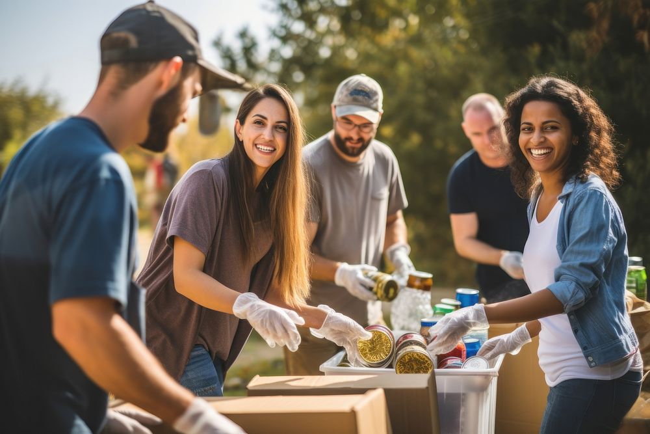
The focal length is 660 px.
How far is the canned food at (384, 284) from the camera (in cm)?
345.9
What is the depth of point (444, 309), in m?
3.285
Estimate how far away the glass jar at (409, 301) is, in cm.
353.7
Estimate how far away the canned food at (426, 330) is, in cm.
281.2
